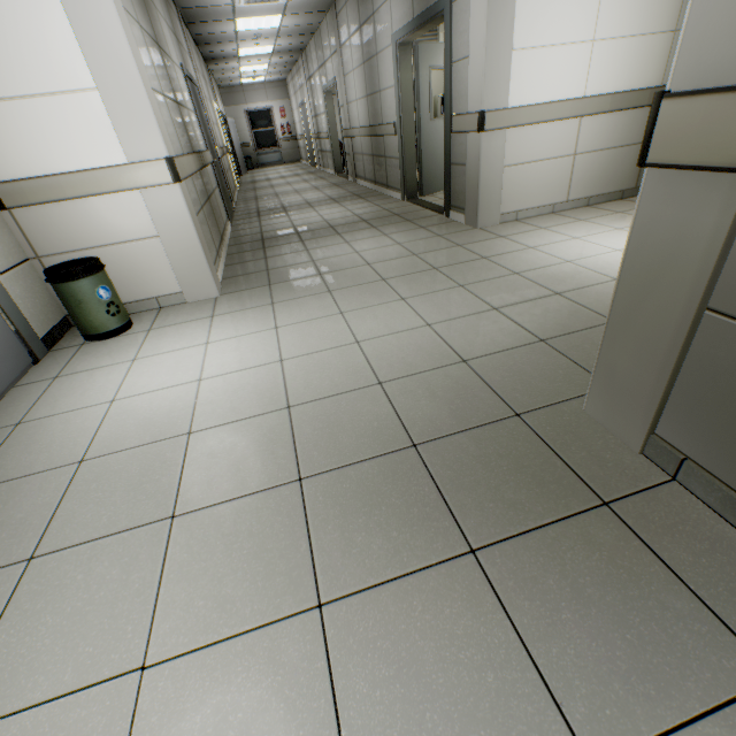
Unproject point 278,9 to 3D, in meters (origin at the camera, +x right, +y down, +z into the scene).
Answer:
(-1.79, -7.18, 7.38)

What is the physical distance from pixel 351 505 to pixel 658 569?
0.96 m

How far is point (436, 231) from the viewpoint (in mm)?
4457

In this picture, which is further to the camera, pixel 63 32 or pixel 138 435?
pixel 63 32

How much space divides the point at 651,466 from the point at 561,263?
224cm

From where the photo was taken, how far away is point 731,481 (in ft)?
3.72

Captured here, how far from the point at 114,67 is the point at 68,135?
0.58 m

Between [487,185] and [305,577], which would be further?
[487,185]

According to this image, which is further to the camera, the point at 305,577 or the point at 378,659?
the point at 305,577

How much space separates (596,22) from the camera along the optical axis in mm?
3625

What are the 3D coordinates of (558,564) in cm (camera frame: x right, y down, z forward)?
(58, 59, 112)

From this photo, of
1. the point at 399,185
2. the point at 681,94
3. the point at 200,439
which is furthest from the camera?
the point at 399,185

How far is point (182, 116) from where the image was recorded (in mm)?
4160

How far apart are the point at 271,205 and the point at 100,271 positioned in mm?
5682

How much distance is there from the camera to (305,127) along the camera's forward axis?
14.6m

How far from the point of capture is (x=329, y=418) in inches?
71.2

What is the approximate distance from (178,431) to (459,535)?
4.69 feet

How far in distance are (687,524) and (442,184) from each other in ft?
21.5

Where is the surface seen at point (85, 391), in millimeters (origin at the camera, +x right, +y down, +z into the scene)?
(-1762, 147, 2297)

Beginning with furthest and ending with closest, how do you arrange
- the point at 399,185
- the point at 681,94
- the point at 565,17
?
the point at 399,185 > the point at 565,17 > the point at 681,94

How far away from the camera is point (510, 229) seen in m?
4.17

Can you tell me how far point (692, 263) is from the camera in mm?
1062

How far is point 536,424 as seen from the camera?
1.61 m
